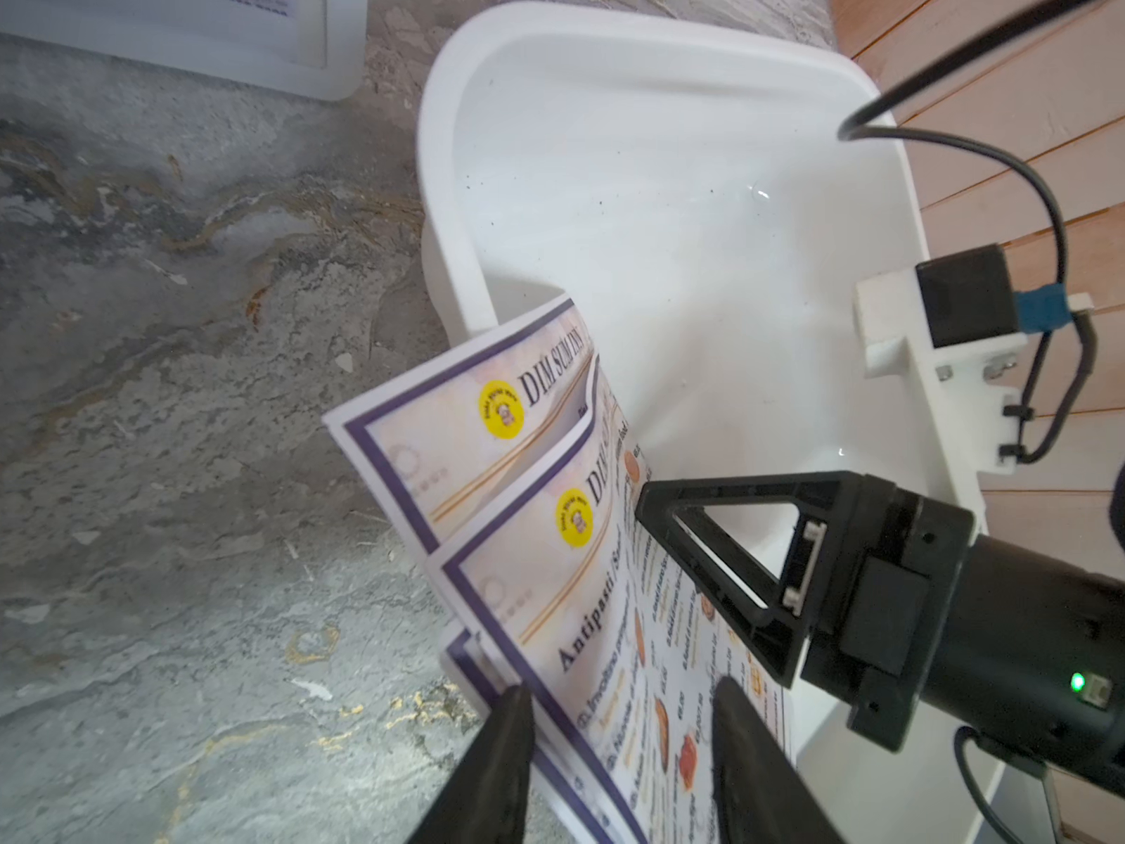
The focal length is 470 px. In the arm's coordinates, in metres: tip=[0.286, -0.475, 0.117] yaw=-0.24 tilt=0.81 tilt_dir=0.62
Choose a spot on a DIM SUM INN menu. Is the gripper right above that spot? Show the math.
DIM SUM INN menu: pixel (584, 617)
Going straight down, the gripper lands at: (585, 676)
Offset right in the picture ≈ 0.001 m
Offset up in the picture ≈ 0.012 m
Picture right, in the arm's axes = (cos(yaw), sin(yaw)) = (cos(-0.24), sin(-0.24)) = (0.971, -0.238)
Picture up, in the arm's axes = (-sin(yaw), cos(yaw)) = (0.238, 0.971)
Move = offset right × picture right + offset up × picture up = 0.001 × (0.971, -0.238) + 0.012 × (0.238, 0.971) = (0.004, 0.011) m
Goal = tip + move = (0.286, -0.475) + (0.004, 0.011) = (0.290, -0.464) m
Length of the move = √(0.004² + 0.011²) = 0.012 m
Lined up (within 0.02 m)? 0.012 < 0.02, so yes
